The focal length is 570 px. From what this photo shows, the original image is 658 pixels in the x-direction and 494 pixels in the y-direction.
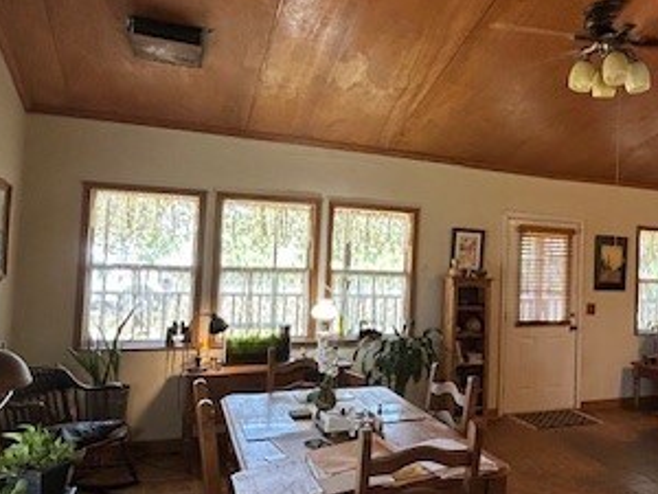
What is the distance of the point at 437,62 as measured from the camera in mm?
3955

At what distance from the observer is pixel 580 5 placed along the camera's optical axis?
10.6 feet

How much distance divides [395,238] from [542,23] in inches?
100

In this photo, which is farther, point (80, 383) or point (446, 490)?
point (80, 383)

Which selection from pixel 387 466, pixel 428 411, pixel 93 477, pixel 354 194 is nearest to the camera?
pixel 387 466

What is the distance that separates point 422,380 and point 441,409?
225cm

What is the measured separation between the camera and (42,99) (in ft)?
15.5

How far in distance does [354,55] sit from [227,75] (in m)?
0.93

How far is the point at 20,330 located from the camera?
15.7 ft

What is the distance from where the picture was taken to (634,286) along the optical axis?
597 centimetres

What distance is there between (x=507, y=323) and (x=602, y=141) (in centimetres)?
207

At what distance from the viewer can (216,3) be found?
3483 mm

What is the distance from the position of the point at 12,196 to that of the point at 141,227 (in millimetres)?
877

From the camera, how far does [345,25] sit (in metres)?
3.62

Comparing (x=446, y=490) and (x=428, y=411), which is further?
(x=428, y=411)

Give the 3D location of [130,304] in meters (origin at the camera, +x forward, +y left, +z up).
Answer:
(4.95, 1.48, -0.46)

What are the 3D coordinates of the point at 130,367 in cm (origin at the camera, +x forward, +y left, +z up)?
(485, 146, -95)

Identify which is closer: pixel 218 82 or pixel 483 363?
pixel 218 82

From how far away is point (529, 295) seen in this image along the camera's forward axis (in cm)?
575

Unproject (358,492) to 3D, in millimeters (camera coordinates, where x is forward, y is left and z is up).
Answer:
(1767, -112, -767)

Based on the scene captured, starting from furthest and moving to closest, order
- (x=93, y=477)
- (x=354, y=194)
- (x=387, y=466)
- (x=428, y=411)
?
(x=354, y=194), (x=93, y=477), (x=428, y=411), (x=387, y=466)

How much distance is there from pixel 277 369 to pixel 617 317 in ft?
14.1

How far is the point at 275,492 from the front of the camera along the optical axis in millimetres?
2027
